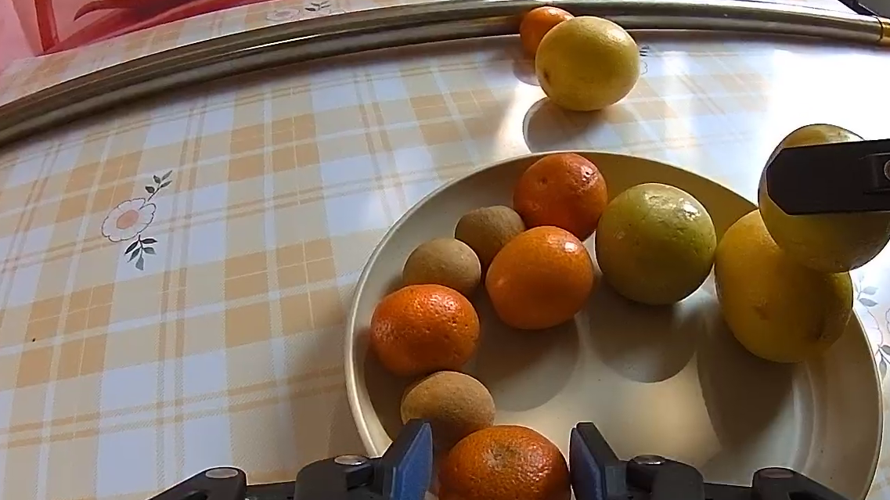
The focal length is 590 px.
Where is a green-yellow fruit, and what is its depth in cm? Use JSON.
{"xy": [653, 244], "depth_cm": 21.2}
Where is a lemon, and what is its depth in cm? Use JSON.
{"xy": [587, 64], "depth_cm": 29.4}
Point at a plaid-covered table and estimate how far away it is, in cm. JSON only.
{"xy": [117, 275], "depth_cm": 23.2}
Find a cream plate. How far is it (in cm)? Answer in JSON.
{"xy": [806, 440], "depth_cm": 19.6}
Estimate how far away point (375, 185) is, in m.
0.278
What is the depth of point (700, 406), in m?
0.205
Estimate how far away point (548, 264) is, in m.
0.204
